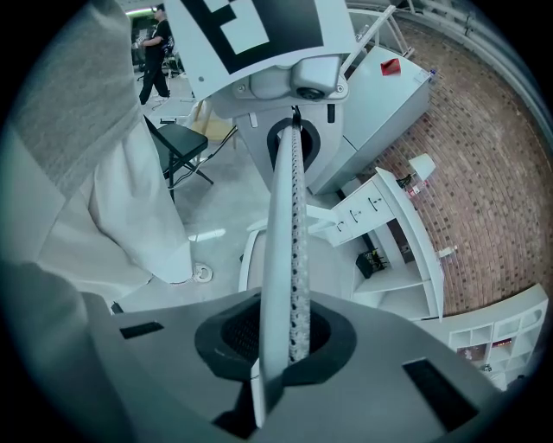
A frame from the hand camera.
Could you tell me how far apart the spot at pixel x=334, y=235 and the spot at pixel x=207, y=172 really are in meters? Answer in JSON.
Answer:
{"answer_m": 1.297}
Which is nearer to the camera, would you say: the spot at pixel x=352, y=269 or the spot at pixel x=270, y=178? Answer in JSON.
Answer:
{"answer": "spot at pixel x=270, y=178"}
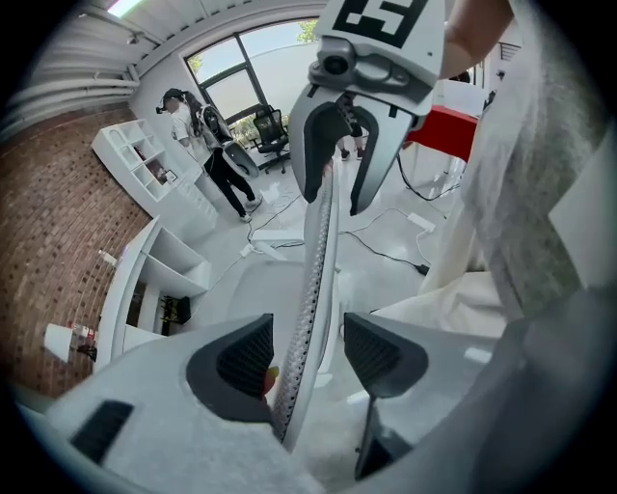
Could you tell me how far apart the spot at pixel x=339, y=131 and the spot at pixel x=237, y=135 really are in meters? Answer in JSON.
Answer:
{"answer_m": 3.215}
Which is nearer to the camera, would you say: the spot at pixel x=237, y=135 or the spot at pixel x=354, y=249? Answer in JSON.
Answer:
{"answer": "spot at pixel x=354, y=249"}
